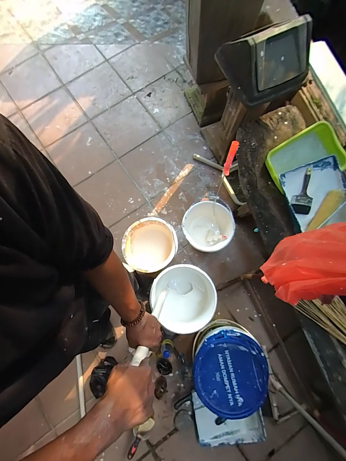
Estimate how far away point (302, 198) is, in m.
0.956
